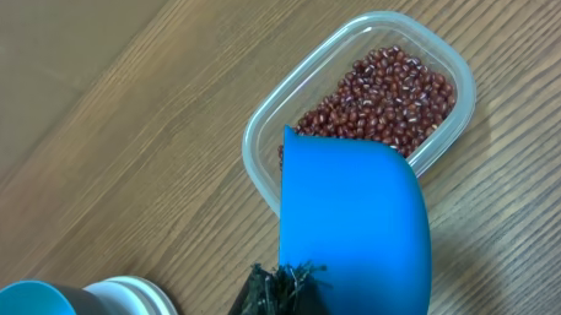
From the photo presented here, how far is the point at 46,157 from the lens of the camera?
533mm

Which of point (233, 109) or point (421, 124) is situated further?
point (233, 109)

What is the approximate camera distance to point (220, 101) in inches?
16.47

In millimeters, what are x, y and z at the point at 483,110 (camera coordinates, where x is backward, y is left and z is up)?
(-295, -153, 35)

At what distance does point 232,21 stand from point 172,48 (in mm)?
85

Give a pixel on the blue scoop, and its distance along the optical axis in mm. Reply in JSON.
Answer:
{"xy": [354, 240], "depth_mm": 109}

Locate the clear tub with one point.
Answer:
(265, 124)

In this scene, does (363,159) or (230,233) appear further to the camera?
(230,233)

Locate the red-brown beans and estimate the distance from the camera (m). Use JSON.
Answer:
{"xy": [383, 97], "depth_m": 0.292}

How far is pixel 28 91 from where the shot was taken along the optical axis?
501 mm

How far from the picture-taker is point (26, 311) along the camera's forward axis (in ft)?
1.165

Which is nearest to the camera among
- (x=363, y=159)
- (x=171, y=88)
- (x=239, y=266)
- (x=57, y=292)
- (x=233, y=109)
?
(x=363, y=159)

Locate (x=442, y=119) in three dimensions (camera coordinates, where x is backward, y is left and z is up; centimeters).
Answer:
(-26.3, -10.9, 2.6)

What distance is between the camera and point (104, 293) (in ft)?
1.205

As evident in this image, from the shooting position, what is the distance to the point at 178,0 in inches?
19.40

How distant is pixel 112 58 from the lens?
520 mm

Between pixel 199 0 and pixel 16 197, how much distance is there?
1.175 feet

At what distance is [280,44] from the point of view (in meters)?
0.401

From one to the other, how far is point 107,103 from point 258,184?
0.309m

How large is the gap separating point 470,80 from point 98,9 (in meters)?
0.428
